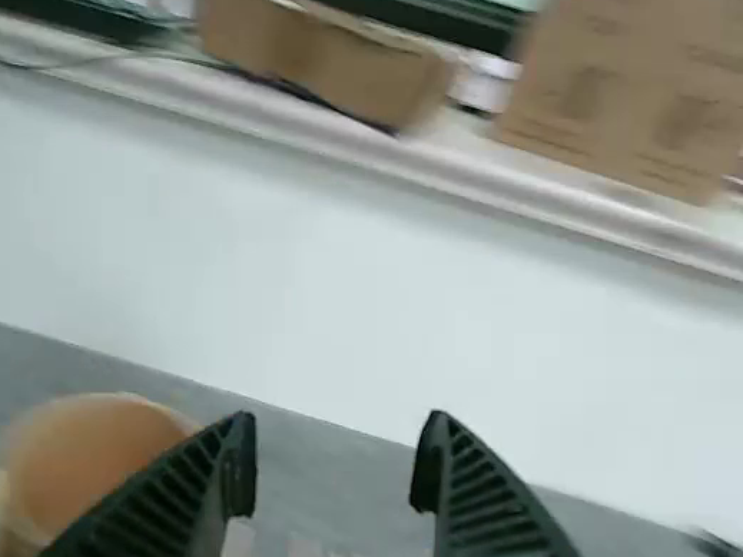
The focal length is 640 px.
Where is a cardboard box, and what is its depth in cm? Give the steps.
Location: (381, 75)
Endpoints: (199, 10), (443, 97)
Apparent span = √((443 − 199)² + (97 − 10)²) = 259 px
Actual span ≈ 17.5 cm
Depth = focal length × actual span / apparent span = 640 × 17.5 / 259 = 43.2 cm
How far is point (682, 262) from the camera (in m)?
0.447
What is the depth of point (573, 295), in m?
0.486
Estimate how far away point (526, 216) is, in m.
0.463
